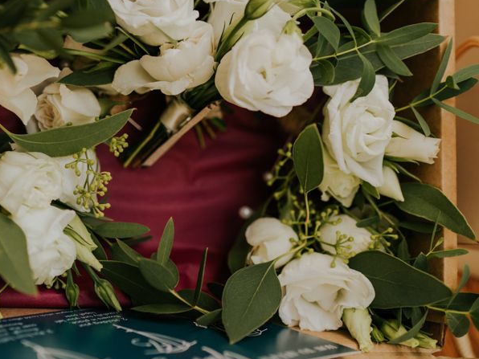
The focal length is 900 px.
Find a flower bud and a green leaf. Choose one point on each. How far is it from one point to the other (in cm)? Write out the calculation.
Flower bud: pixel (83, 242), depth ≈ 50.0 cm
Green leaf: pixel (71, 136), depth ≈ 47.9 cm
Gap across the image ≈ 6.0 cm
Depth gap = 50.0 − 47.9 = 2.1 cm
Distance = √(gap across the image² + depth gap²) = √(6.0² + 2.1²) = 6.4 cm
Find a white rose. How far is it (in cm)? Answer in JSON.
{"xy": [358, 128], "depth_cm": 51.1}
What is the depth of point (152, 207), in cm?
58.7
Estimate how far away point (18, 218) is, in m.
0.463
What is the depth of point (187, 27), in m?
0.480
